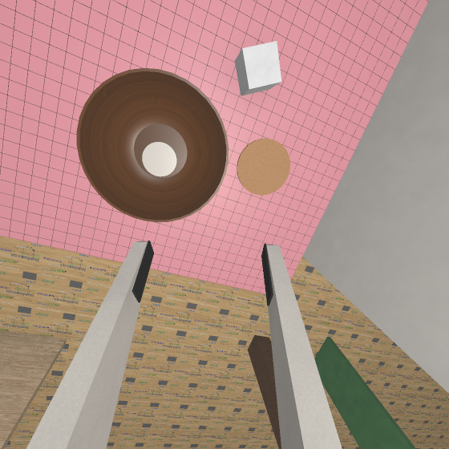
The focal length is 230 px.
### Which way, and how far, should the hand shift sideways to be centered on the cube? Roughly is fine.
5 centimetres right

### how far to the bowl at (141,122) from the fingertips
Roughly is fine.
25 centimetres

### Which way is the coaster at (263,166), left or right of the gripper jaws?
Right

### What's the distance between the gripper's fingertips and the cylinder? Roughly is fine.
22 centimetres

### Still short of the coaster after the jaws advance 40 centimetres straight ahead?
No

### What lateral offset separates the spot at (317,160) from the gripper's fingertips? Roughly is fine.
16 centimetres right

